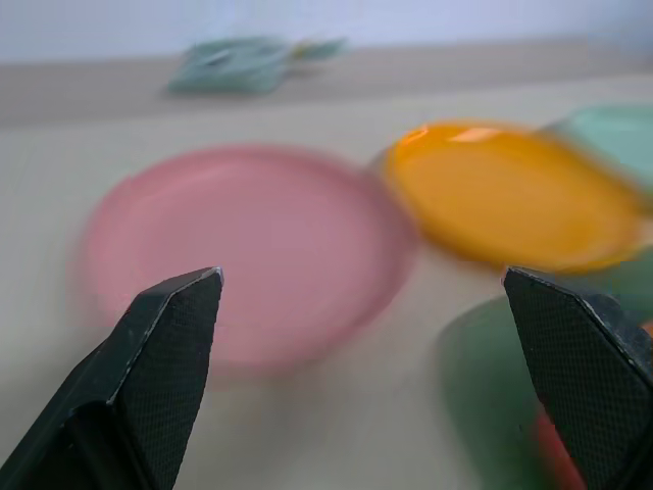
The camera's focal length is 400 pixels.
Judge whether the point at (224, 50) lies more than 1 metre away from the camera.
no
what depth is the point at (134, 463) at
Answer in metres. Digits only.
0.061
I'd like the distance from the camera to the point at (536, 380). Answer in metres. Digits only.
0.087
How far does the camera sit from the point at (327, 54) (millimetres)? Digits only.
528
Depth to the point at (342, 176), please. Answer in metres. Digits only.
0.321
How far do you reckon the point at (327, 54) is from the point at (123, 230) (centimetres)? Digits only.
38.9
